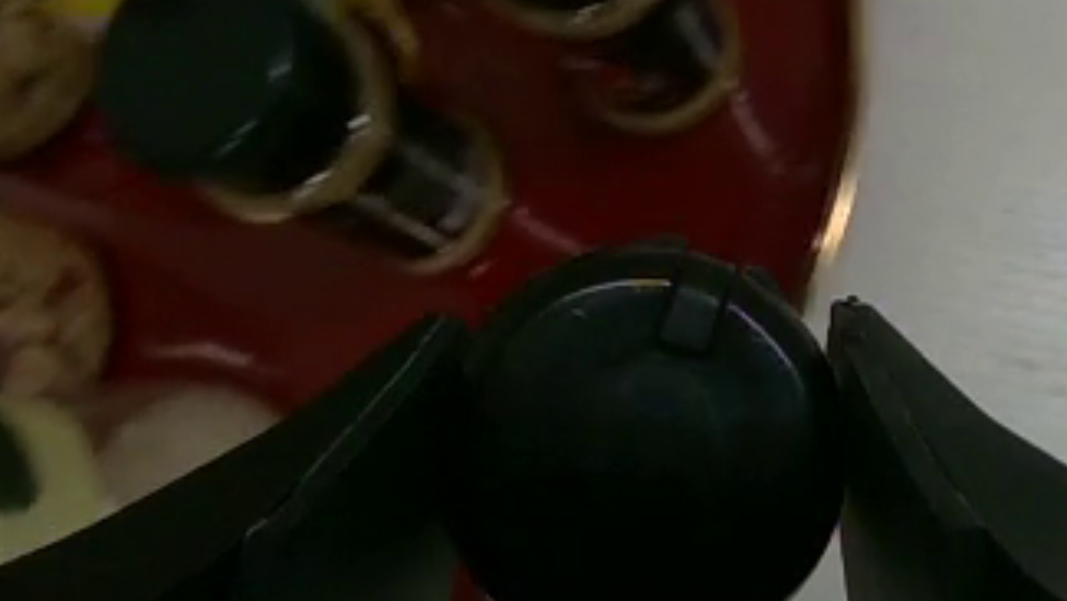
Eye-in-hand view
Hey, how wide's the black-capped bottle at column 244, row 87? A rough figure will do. around 4 cm
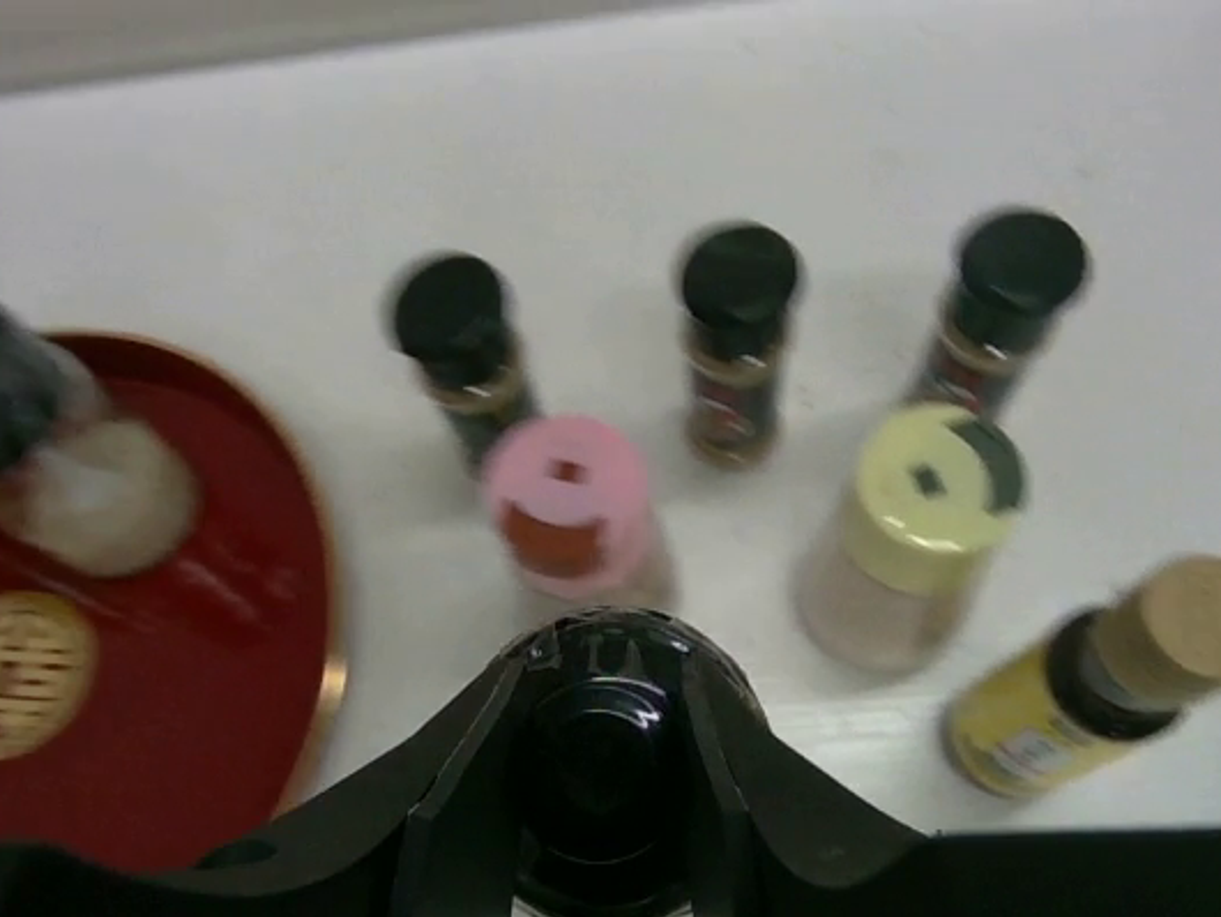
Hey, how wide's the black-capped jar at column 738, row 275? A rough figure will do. around 3 cm
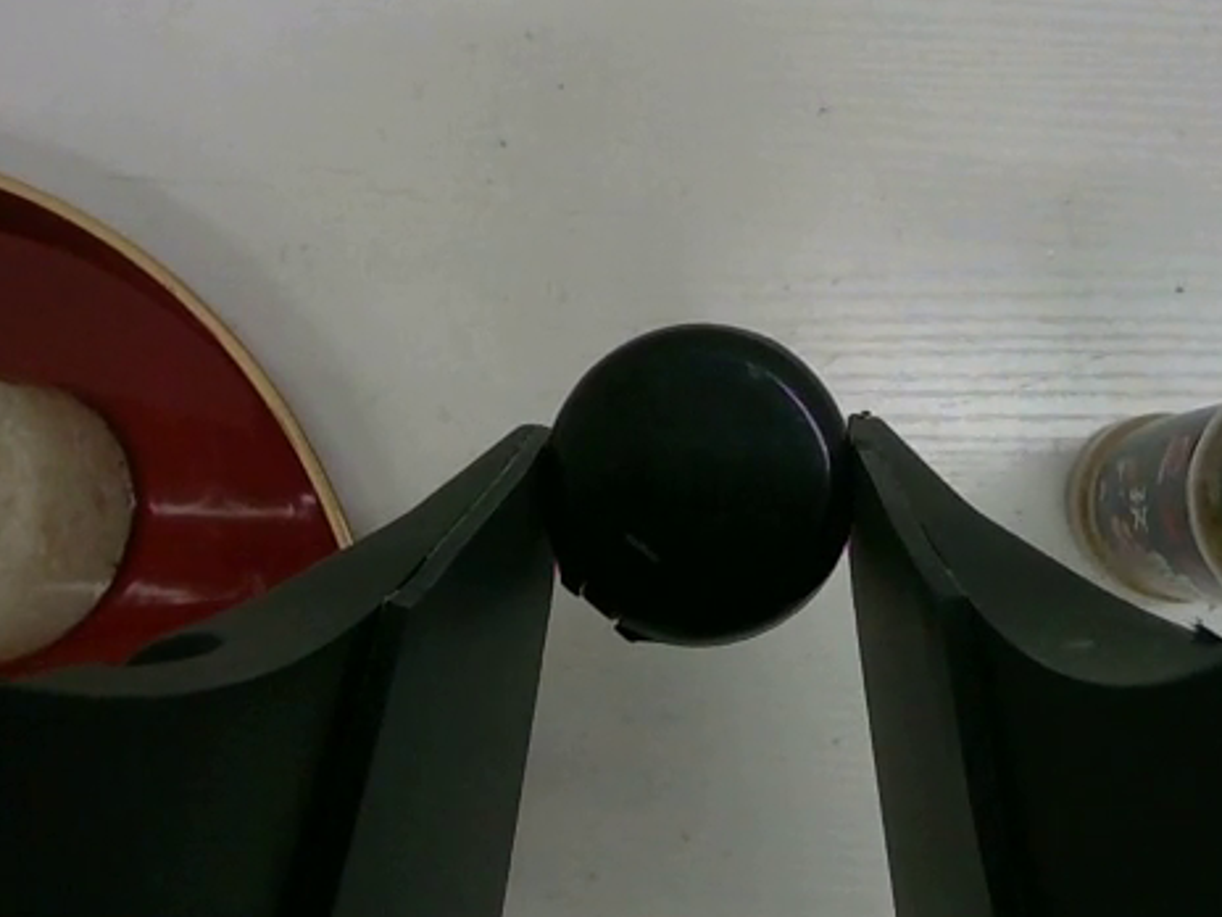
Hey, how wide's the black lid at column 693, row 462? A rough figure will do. around 4 cm
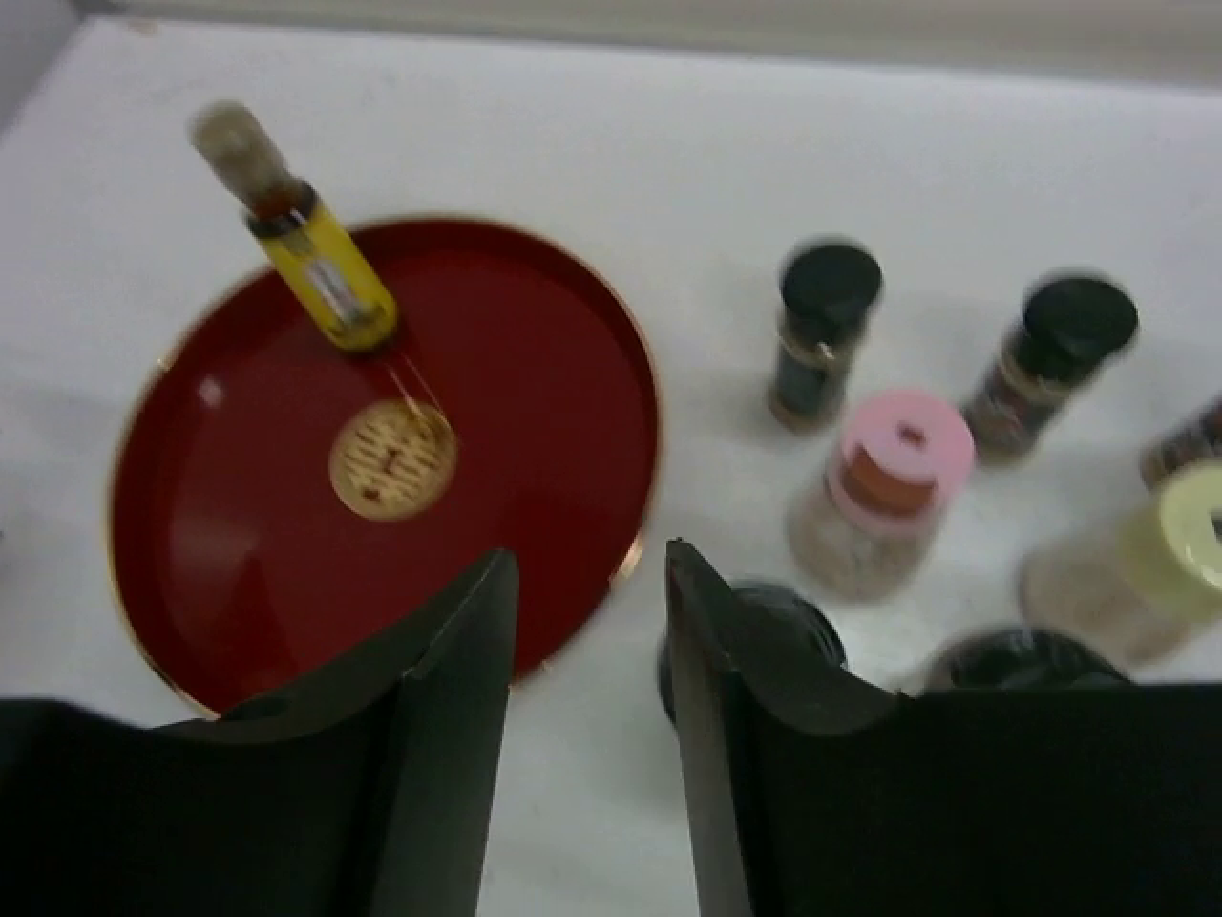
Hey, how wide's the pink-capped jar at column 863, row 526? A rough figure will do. around 5 cm
